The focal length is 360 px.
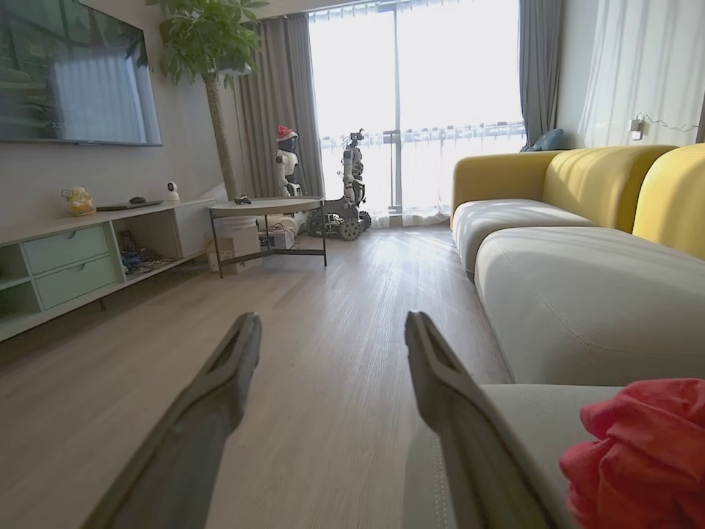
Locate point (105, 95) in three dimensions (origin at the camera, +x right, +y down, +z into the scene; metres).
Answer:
(-1.452, -0.993, 2.024)

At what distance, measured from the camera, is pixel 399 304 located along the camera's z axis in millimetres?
1767

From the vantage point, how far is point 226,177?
9.651 ft

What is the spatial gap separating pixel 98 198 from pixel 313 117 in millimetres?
2310

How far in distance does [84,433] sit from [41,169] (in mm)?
1451

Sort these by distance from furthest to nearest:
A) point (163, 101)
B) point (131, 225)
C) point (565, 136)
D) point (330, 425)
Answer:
point (565, 136) → point (163, 101) → point (131, 225) → point (330, 425)

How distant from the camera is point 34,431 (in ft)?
3.23

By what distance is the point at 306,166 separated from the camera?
151.58 inches

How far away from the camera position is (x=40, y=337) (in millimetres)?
1609

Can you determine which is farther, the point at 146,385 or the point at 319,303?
the point at 319,303

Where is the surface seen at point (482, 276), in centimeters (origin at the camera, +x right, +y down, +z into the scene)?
(50.5, 4.8, 145.2)

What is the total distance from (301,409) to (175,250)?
1584 mm

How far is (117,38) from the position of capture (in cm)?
211.2

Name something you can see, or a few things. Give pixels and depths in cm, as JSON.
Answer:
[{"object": "TV cabinet", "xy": [30, 265], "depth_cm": 137.5}, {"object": "round table", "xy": [267, 209], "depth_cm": 223.5}, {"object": "red garment", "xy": [668, 449], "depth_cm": 23.1}]

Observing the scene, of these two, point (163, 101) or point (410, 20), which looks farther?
point (410, 20)

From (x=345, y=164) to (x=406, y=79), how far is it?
1176mm

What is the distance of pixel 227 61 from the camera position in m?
2.78

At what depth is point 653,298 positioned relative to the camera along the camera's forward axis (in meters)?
0.75
